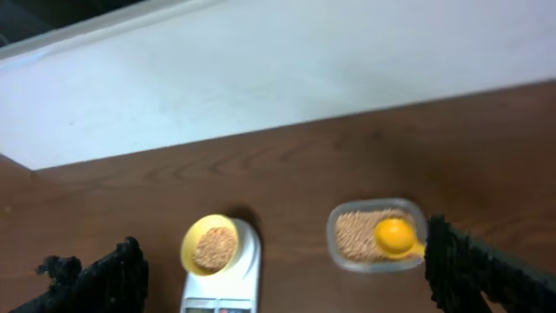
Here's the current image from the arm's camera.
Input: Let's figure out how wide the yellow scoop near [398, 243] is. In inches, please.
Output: approximately 2.6 inches
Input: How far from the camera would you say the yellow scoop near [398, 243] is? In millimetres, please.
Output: approximately 473 millimetres
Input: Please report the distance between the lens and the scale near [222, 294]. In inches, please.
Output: approximately 21.4 inches
